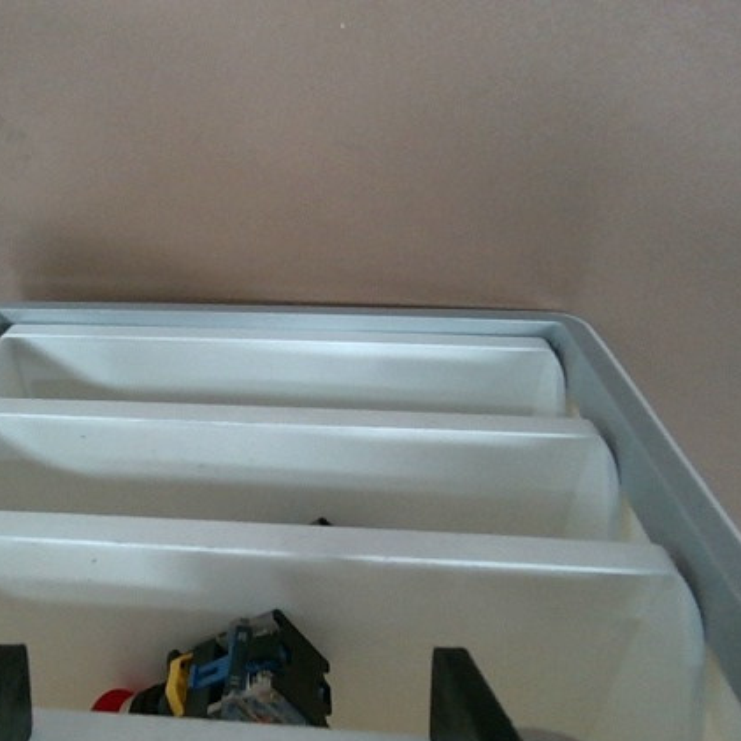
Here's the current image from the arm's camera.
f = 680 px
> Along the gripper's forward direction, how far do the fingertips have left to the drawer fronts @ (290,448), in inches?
Approx. 4.1 inches
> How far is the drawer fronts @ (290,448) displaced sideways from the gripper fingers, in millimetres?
16 millimetres right
